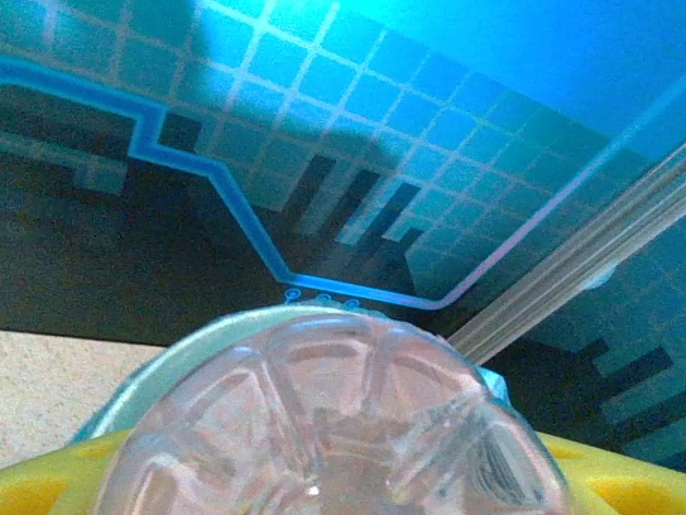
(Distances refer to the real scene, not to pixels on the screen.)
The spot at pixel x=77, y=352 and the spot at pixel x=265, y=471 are 50.2 cm apart.
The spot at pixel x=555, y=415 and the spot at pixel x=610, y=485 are 53.6 cm apart.
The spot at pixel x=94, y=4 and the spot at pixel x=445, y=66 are 22.7 cm apart.
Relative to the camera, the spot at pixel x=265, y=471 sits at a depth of 6.5 cm.
